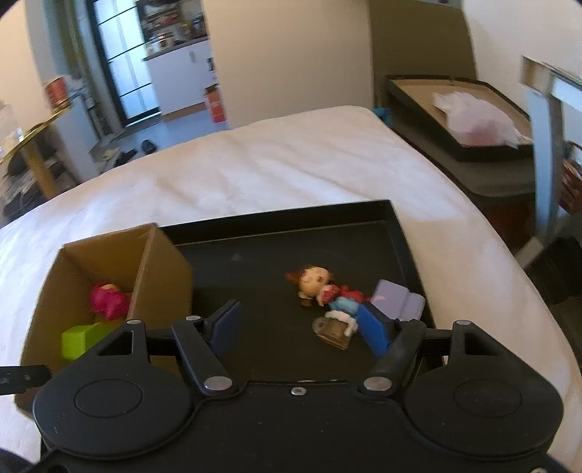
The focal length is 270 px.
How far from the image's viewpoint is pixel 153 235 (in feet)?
0.707

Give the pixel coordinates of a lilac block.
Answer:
(398,300)

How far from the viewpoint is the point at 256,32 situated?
115.4 centimetres

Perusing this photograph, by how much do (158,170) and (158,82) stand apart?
93.37 inches

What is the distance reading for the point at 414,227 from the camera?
32.2 centimetres

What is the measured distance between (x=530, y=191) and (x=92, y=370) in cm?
64.7

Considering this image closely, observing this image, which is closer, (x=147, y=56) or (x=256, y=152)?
(x=256, y=152)

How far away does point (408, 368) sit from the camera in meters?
0.062

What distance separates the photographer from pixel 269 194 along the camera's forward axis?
0.421 meters

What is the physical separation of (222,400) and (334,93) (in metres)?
1.748

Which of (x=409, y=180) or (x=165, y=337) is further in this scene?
(x=409, y=180)

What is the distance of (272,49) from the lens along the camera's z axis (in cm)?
124.6

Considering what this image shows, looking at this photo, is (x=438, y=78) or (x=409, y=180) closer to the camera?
(x=409, y=180)

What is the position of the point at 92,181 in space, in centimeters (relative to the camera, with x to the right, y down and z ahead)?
(-60.4, -16.9, 60.9)

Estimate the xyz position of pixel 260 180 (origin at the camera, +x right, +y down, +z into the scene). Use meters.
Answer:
(-0.067, -0.101, 0.451)

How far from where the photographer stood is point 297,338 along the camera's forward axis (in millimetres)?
244

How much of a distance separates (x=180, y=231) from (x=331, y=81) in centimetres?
150.5

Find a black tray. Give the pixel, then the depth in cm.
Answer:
[291,222], 32.9 cm

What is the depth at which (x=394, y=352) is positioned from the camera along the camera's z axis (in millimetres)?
70
